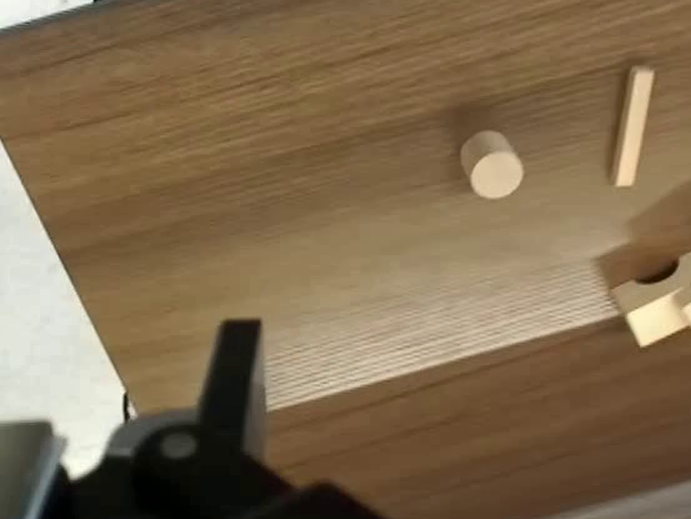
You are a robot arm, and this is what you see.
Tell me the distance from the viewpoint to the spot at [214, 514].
About 10.1 cm

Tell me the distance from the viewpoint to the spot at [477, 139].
About 52.4 cm

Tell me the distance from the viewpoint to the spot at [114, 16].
About 47.4 cm

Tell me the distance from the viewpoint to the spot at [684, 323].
About 57.0 cm

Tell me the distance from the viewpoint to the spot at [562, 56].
About 50.7 cm

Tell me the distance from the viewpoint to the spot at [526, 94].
About 51.6 cm

